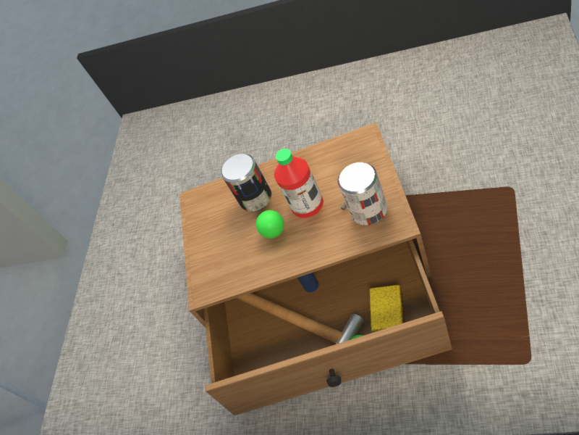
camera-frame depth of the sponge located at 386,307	1.202 m
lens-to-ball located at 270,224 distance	1.196 m
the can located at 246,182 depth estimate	1.218 m
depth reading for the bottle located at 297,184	1.160 m
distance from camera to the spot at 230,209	1.320 m
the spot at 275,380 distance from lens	1.119 m
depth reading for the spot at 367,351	1.091 m
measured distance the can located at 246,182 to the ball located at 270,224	0.099 m
